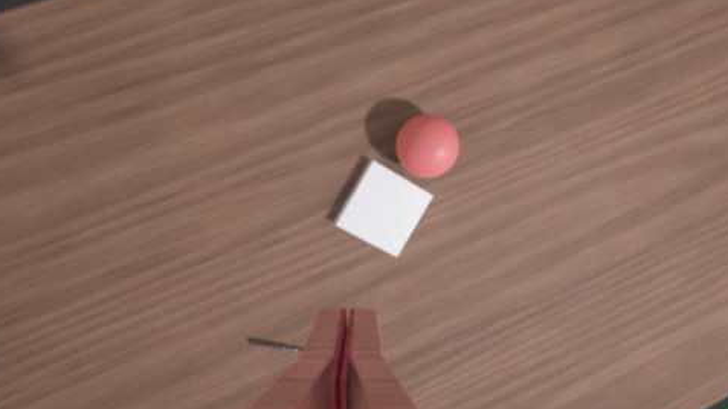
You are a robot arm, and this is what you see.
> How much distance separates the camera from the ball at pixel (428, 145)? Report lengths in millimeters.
325 mm
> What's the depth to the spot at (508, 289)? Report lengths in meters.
0.410 m
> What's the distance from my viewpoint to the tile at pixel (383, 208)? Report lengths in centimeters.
36.1 cm
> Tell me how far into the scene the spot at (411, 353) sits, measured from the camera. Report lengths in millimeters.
402 mm
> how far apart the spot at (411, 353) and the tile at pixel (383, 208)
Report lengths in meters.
0.125 m
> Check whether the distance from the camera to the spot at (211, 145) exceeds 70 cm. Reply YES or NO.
NO
